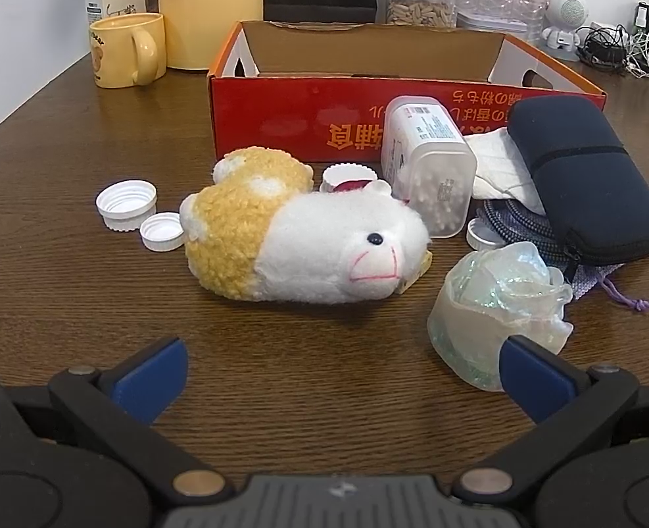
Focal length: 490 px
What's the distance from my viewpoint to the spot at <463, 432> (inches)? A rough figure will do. Around 8 inches.
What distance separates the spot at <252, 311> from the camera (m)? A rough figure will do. Around 0.25 metres.
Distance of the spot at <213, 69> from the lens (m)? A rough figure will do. Around 0.34 metres.
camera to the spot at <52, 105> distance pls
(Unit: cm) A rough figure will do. Around 50 centimetres.
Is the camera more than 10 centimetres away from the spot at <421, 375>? Yes.
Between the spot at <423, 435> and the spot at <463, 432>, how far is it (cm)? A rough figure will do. Around 2 centimetres.
